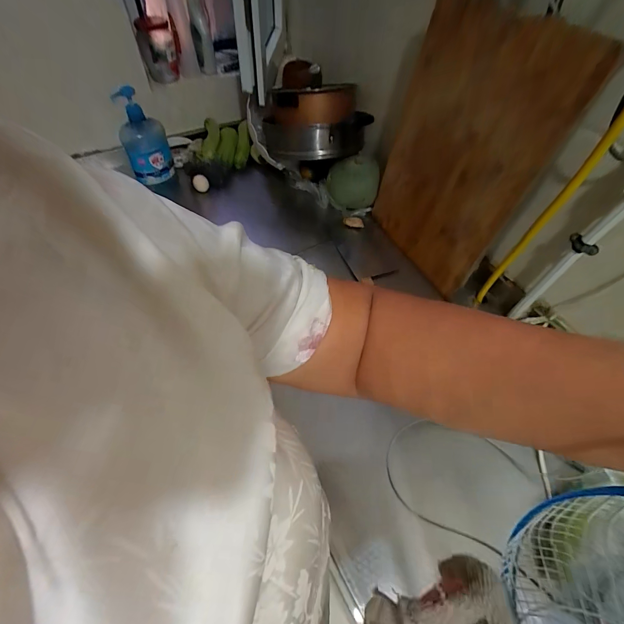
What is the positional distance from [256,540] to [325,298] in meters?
0.137

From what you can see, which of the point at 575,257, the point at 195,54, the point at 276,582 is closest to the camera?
the point at 276,582

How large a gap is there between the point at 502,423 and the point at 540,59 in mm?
540

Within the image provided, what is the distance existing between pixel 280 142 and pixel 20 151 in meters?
0.831

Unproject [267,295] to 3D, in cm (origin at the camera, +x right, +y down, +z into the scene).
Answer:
(-2.6, -1.0, 19.4)

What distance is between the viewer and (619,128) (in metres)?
0.428

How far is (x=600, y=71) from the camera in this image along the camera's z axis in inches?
15.78

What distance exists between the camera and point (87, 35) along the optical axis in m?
0.832

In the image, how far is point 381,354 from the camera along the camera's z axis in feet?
0.723

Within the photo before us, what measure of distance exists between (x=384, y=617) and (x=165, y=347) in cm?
23.2

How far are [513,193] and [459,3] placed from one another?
301 millimetres

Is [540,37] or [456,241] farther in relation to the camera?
[456,241]

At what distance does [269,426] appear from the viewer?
0.511 feet

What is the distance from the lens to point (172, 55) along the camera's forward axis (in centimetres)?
92.7

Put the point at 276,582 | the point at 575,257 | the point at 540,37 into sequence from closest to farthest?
the point at 276,582 → the point at 540,37 → the point at 575,257

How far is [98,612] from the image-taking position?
0.106m

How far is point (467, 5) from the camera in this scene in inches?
20.53

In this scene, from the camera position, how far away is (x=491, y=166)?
0.587 meters

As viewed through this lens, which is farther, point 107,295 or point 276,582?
point 276,582

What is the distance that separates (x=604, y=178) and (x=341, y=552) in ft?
2.283

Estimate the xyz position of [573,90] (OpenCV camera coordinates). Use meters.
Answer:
(0.335, -0.283, 0.429)

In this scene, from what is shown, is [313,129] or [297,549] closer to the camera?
[297,549]

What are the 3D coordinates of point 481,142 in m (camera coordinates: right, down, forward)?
(0.305, -0.304, 0.602)
